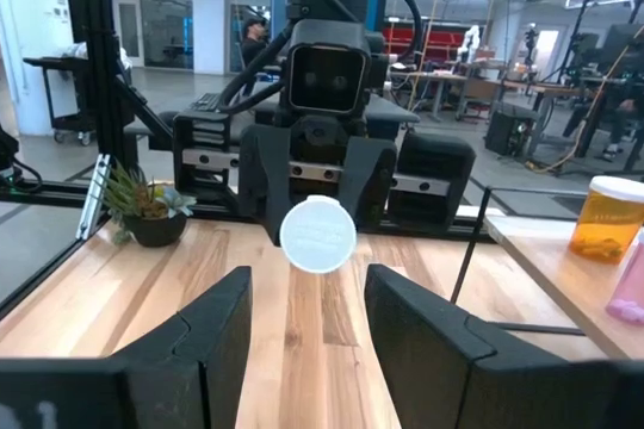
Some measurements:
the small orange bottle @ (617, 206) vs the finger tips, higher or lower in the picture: higher
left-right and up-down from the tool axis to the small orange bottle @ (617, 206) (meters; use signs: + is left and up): -0.269, -0.047
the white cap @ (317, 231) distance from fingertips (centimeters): 2.7
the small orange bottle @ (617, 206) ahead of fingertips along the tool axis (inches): 7.9
